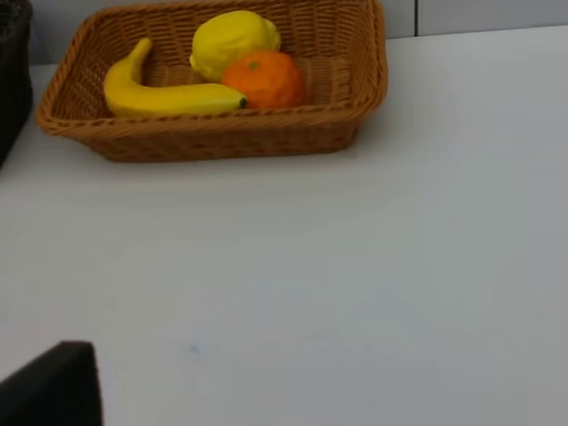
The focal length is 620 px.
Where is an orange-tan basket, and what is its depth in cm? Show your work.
Position in the image: (218, 141)
Opposite edges: (43, 92), (387, 67)
Size in the image = sqrt((387 - 43)^2 + (92 - 67)^2) = 345 px
Physical size ≈ 29.9 cm
Distance from the camera = focal length * physical size / size in the image = 620 * 29.9 / 345 = 53.7 cm
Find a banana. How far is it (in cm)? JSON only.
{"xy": [166, 98], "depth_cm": 54.0}
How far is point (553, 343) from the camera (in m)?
0.41
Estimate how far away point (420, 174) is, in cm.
53.3
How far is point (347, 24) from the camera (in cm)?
62.6
